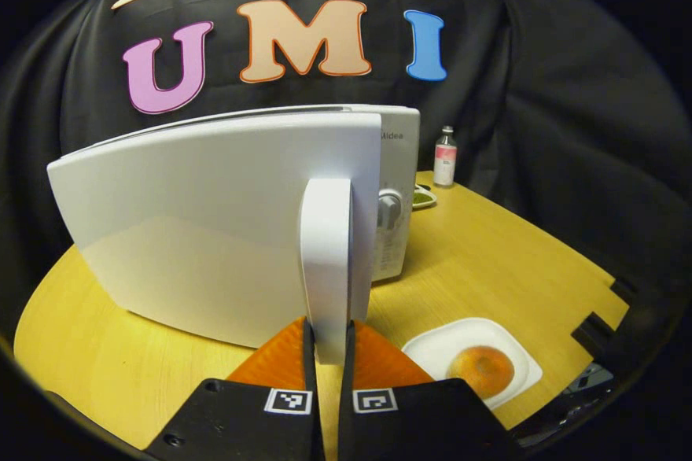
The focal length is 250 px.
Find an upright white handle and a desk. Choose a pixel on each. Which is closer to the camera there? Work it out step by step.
Upright white handle: at (327, 257), depth ≈ 9.7 cm
Desk: at (502, 273), depth ≈ 31.5 cm
Comparison: 9.7 < 31.5
Closer: upright white handle
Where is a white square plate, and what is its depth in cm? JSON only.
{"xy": [440, 344], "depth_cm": 22.4}
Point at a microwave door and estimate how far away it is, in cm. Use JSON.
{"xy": [211, 218], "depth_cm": 13.0}
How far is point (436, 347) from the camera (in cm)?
22.2
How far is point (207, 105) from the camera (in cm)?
53.0
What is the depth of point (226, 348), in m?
0.227
